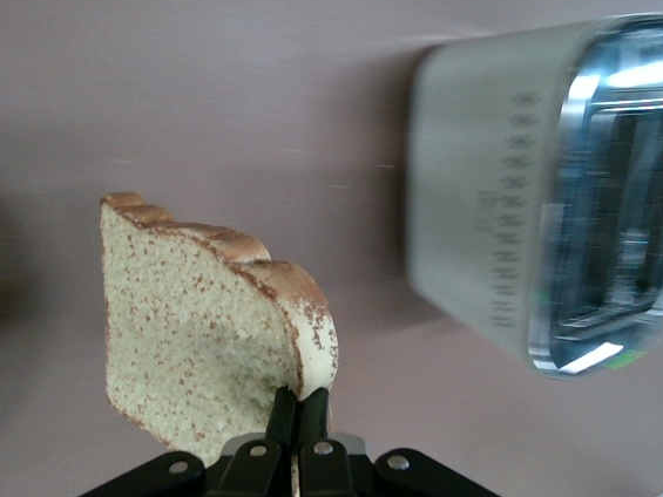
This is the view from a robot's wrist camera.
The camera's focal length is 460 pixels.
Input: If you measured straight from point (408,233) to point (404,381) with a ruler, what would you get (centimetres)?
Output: approximately 18.7 cm
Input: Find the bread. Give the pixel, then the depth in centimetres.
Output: (205,328), 17.7 cm
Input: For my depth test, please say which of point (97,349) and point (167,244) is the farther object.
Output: point (97,349)
